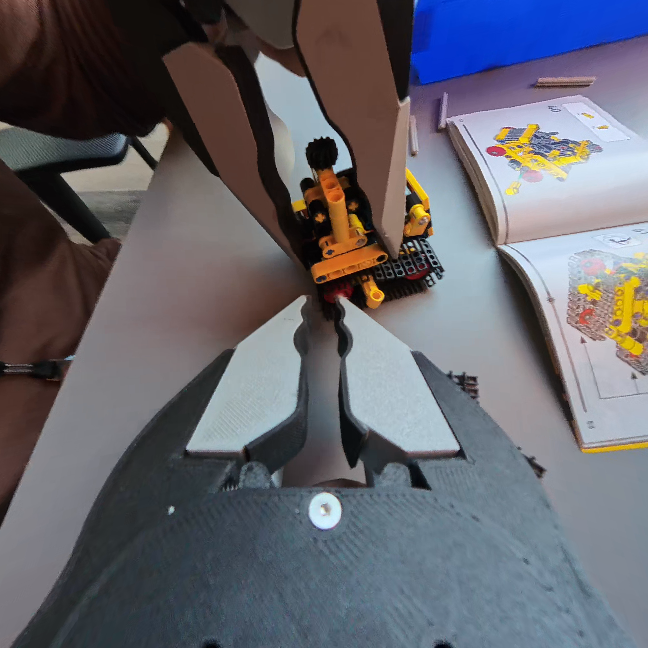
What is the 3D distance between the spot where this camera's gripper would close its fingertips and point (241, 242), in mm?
90

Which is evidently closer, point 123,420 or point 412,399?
point 412,399

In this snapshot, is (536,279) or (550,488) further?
(536,279)

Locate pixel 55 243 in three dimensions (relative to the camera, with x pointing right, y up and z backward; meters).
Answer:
(-0.270, 0.081, -0.273)

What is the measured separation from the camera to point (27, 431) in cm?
23.1

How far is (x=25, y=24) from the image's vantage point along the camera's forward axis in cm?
20.1

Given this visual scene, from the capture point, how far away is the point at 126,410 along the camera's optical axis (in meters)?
0.167

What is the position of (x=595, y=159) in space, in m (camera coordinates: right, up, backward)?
(0.169, 0.103, -0.169)

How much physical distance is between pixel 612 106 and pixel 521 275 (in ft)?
0.571

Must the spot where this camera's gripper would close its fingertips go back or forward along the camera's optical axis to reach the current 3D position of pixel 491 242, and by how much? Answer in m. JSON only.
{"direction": "forward", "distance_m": 0.022}

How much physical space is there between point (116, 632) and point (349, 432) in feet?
0.170

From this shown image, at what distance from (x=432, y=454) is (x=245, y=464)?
43 mm

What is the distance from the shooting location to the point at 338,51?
84 mm

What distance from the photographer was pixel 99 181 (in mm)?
1396

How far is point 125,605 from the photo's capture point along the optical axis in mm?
39

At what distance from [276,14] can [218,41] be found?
0.077ft

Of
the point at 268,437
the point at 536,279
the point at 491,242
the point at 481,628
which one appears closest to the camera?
the point at 481,628

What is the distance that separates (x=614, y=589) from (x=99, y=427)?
10.42 inches

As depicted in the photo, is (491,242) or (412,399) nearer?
(412,399)

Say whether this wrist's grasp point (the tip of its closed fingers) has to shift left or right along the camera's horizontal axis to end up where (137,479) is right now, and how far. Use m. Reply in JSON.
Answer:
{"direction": "left", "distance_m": 0.039}

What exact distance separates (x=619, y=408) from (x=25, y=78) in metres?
0.454

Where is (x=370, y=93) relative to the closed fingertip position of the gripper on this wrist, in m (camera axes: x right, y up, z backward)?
(0.016, 0.062, 0.063)

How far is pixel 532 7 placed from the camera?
0.193 metres

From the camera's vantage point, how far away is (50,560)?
0.467 feet

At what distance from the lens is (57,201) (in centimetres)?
43.5

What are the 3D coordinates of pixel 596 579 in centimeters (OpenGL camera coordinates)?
(11.3, -10.6, -11.3)

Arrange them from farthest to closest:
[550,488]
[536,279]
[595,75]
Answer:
[595,75]
[536,279]
[550,488]
